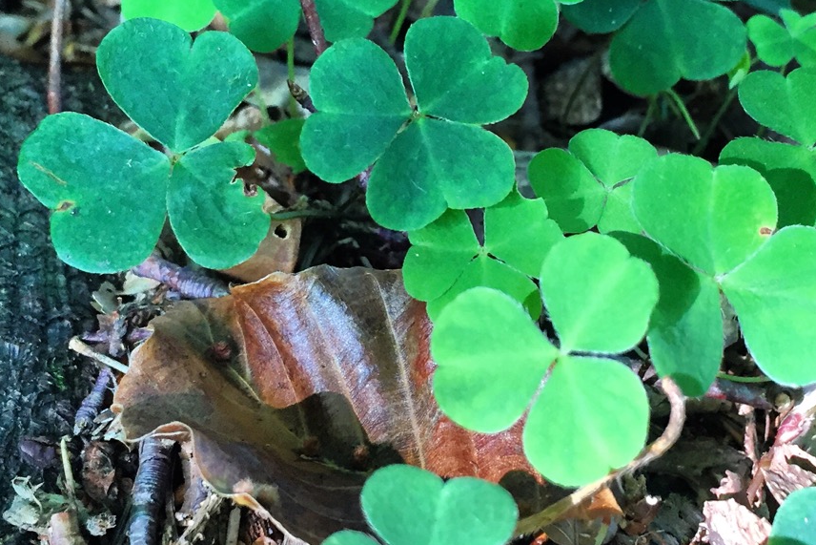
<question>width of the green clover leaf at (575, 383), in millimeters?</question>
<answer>Just about 32 mm.</answer>
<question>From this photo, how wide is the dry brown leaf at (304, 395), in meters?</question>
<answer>About 0.04 m, judging by the image.</answer>
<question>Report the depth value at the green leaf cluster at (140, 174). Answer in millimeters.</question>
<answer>Looks like 187 mm.</answer>
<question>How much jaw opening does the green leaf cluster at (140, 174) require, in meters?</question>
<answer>The green leaf cluster at (140, 174): about 0.04 m.</answer>
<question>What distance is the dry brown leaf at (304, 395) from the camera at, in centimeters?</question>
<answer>Roughly 19 cm.</answer>
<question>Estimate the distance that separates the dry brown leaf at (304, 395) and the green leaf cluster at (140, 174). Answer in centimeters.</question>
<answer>Around 4 cm.</answer>
